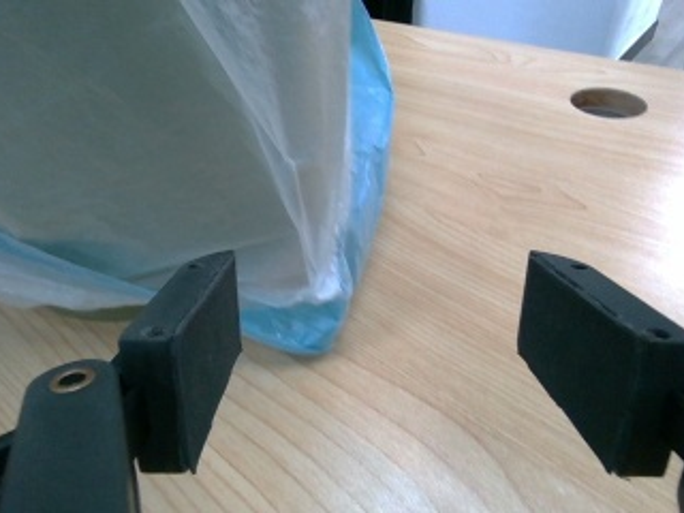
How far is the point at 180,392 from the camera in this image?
6.9cm

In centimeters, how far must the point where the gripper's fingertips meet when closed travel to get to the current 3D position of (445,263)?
11.7

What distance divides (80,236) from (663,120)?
13.62 inches

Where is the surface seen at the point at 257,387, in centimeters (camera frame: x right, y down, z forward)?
(-3.2, 5.0, 17.8)

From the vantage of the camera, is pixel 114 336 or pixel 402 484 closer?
pixel 402 484

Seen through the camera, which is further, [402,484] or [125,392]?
[402,484]

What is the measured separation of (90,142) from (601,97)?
0.35m

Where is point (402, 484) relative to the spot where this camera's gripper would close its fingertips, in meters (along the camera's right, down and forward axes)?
(0.012, 0.067, 0.037)

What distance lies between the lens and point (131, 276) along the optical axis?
0.17 m

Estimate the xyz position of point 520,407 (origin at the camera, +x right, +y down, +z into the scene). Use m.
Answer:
(0.064, 0.054, 0.166)

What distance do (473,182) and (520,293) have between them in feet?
0.29

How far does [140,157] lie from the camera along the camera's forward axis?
0.434 feet

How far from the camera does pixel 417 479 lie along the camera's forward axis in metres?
0.15

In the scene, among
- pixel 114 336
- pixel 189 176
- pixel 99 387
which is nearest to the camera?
pixel 99 387

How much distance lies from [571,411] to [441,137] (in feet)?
0.82

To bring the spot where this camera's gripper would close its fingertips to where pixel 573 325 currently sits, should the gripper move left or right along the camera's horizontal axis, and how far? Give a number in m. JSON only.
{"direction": "right", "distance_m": 0.033}

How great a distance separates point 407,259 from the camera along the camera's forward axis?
22.5 centimetres

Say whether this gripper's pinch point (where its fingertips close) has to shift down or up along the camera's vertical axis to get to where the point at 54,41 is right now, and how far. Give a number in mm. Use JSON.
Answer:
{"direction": "up", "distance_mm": 56}

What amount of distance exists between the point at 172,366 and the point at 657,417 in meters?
0.07

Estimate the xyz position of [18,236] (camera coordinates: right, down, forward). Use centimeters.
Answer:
(-10.8, -0.7, 15.3)

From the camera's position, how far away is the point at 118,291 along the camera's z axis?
16.9 centimetres

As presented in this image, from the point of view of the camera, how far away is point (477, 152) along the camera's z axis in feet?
0.96

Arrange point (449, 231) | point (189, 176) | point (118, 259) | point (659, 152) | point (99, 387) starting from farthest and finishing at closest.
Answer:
point (659, 152) → point (449, 231) → point (118, 259) → point (189, 176) → point (99, 387)

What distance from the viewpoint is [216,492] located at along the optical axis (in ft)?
0.49

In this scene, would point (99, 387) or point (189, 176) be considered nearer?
point (99, 387)

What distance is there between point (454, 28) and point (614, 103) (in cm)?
160.2

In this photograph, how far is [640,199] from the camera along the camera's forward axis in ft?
0.81
